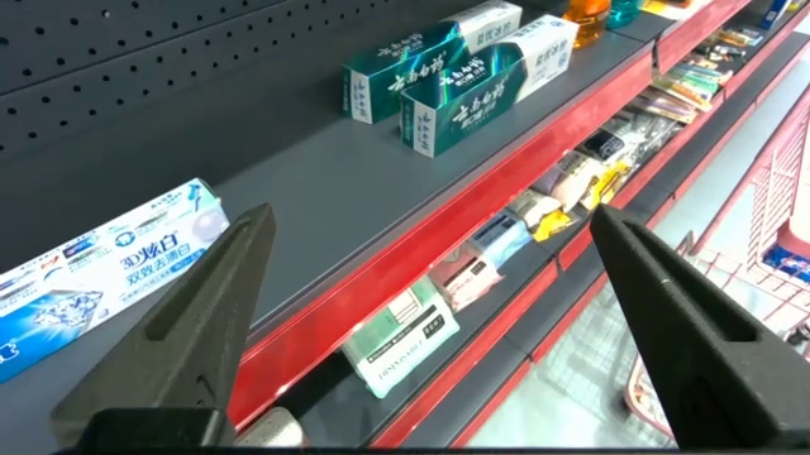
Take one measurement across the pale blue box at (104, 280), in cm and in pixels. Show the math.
Real size ≈ 5.3 cm
Edge pixels: (78, 237), (122, 310)
Size in pixels = √((122 − 78)² + (310 − 237)²) = 85 px
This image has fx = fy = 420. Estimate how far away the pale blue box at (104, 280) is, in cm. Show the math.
Distance = focal length × real size / size in pixels = 420 × 5.3 / 85 = 26.2 cm
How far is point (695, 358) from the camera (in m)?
0.084
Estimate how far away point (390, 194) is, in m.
0.326
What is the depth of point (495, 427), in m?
1.082
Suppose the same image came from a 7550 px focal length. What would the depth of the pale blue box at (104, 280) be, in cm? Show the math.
Distance = focal length × real size / size in pixels = 7550 × 5.3 / 85 = 470.8 cm
